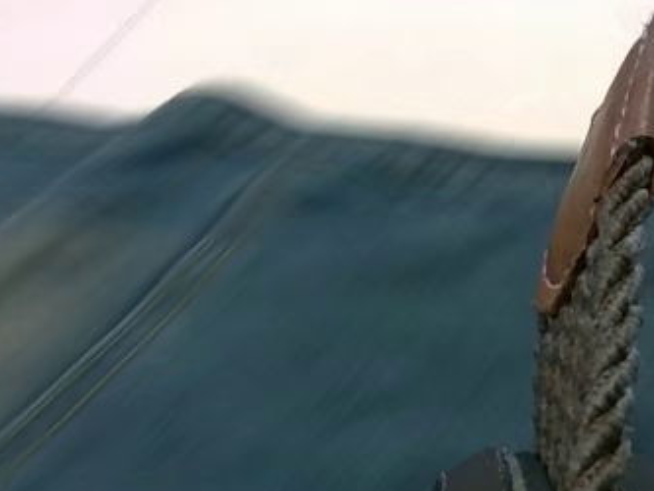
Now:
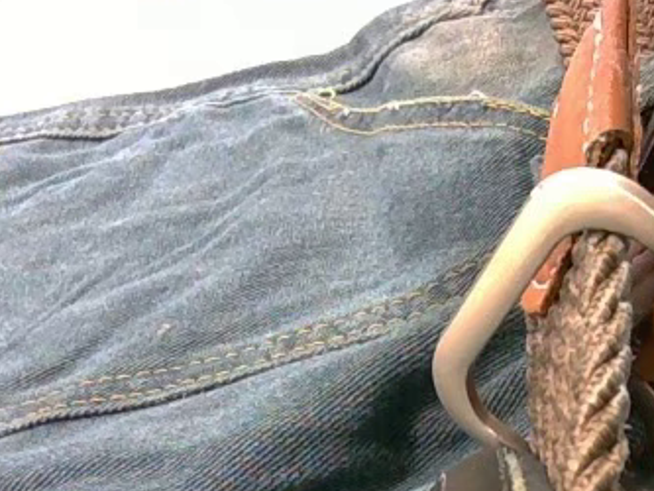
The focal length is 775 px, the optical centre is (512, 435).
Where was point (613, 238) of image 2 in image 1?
moved
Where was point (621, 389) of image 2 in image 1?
moved
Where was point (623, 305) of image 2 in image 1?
moved
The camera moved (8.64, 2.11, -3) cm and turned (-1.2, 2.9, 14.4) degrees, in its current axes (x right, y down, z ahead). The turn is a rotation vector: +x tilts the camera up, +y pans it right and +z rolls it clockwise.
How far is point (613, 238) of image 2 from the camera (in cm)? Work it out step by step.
Same point in image 1: it moved, so can't triangulate
Depth by eye ~ 8.1 cm
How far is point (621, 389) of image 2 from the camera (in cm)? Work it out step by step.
Same point in image 1: it moved, so can't triangulate
Depth by eye ~ 7.4 cm
